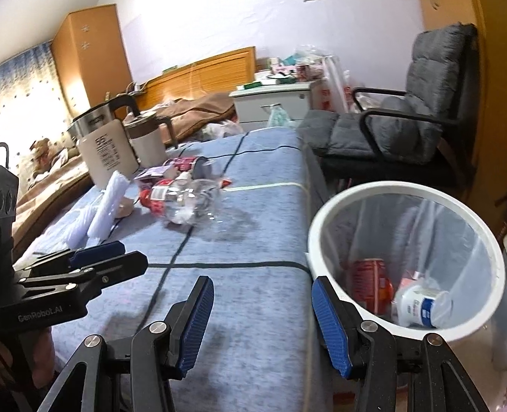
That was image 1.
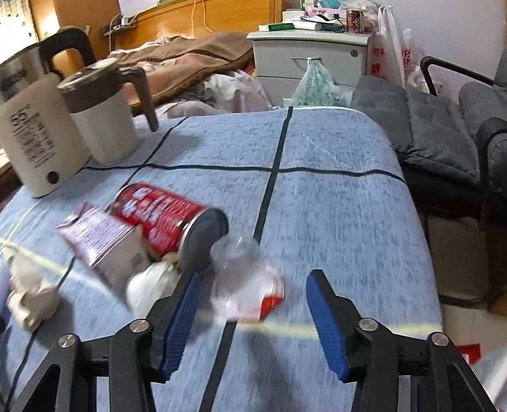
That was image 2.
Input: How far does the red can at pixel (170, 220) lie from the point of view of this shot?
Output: About 153 millimeters.
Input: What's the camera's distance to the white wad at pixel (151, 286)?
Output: About 130 millimeters.
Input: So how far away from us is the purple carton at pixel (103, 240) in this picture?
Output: About 138 millimeters.
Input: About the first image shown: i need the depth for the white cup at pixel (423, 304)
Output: About 209 millimeters.
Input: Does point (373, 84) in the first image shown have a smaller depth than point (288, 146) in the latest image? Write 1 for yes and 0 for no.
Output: 0
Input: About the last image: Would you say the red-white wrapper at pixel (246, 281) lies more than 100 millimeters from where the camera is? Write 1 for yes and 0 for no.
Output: 1
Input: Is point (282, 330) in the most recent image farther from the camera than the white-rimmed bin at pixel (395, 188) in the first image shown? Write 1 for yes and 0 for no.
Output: 0
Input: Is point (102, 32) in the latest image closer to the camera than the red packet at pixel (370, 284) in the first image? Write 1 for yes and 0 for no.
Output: 0
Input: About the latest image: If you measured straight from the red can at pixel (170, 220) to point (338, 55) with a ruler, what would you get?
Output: About 752 millimeters.
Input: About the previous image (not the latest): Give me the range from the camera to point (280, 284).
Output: About 202 millimeters.
